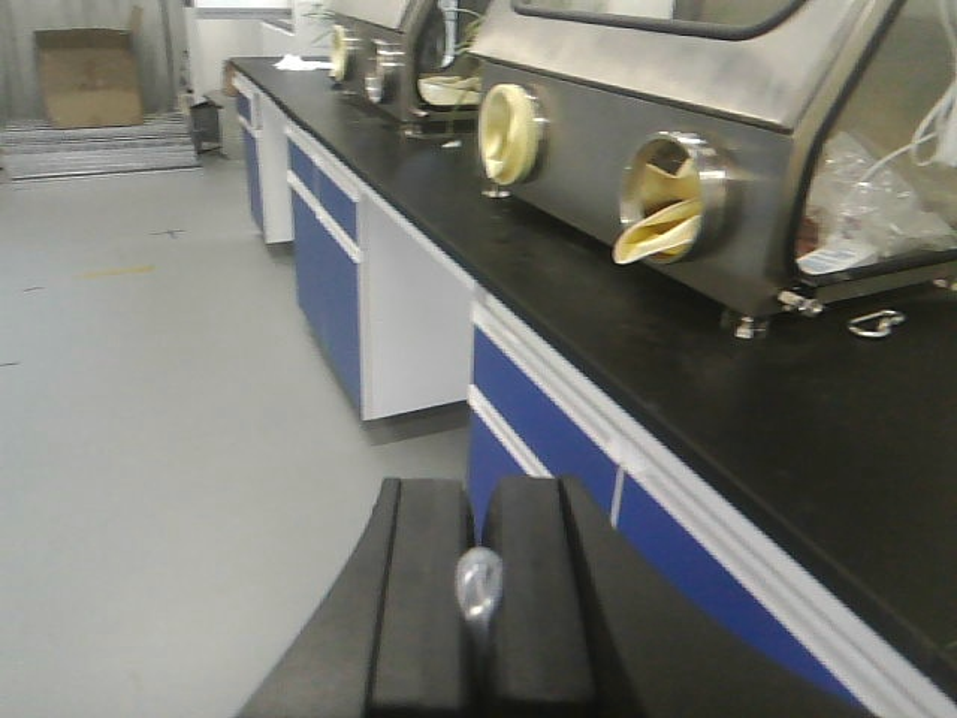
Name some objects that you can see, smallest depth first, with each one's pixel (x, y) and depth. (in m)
1. metal glove box: [766, 157]; 0.743 m
2. small metal clamp: [791, 301]; 0.787 m
3. small metal clamp: [877, 325]; 0.859 m
4. clear plastic bag: [857, 202]; 0.868 m
5. blue white cabinet: [534, 413]; 0.937 m
6. metal glove box: [410, 60]; 1.681 m
7. blue white cabinet: [386, 308]; 1.740 m
8. blue white cabinet: [262, 124]; 2.780 m

